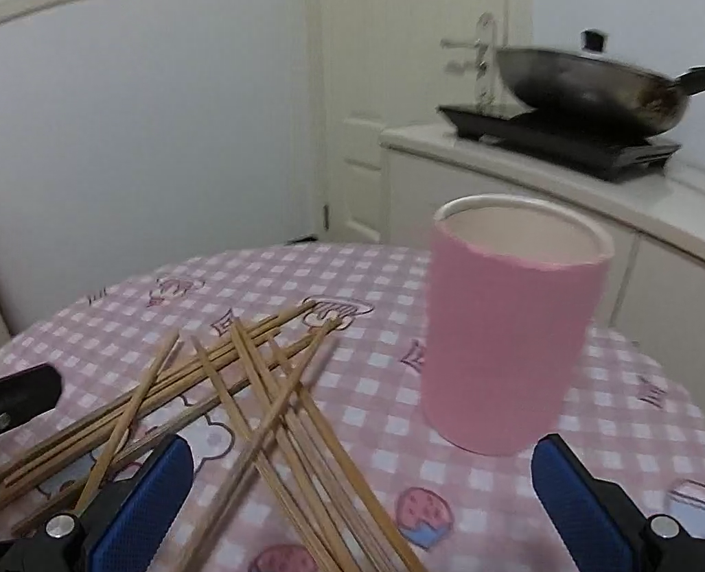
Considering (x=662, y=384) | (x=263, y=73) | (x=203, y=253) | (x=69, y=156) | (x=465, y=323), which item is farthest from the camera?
(x=203, y=253)

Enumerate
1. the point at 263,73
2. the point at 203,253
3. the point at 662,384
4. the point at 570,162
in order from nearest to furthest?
the point at 662,384 < the point at 570,162 < the point at 263,73 < the point at 203,253

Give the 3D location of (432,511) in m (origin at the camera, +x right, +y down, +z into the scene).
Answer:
(0.036, 0.100, 0.169)

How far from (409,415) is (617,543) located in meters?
0.163

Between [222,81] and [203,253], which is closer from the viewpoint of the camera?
[222,81]

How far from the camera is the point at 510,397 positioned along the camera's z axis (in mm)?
175

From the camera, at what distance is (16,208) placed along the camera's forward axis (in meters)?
1.108

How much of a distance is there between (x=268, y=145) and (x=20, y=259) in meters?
1.044

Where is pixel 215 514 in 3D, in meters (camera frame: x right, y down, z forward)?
(-0.063, 0.103, 0.166)

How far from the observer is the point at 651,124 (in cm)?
43.1

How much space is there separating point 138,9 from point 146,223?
796 mm

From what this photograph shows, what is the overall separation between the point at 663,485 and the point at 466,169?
0.420m

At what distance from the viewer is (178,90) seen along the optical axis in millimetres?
1302

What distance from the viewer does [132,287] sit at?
35.9 centimetres

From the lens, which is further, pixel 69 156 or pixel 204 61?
pixel 204 61

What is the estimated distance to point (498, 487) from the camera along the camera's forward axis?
0.578 feet

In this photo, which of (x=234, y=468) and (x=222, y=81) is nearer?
(x=234, y=468)

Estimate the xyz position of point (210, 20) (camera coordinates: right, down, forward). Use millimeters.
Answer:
(-505, -959, 1242)

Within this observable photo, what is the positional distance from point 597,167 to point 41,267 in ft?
5.335

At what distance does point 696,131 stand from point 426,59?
0.745 m

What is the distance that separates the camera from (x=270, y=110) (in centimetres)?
153.0

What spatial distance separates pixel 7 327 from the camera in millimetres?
1207

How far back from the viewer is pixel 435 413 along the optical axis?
0.209m
